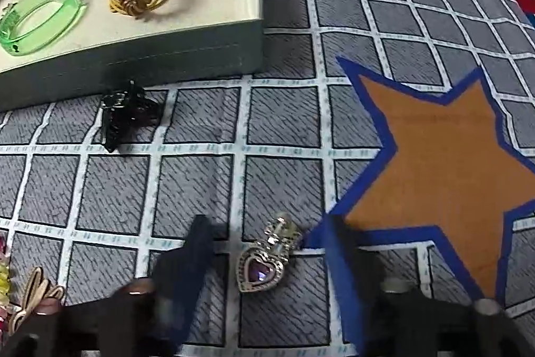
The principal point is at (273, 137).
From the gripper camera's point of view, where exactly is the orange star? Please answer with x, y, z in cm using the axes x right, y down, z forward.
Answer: (8.5, 1.7, 13.6)
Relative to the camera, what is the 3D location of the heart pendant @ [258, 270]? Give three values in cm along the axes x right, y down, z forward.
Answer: (-0.3, 4.8, 11.6)
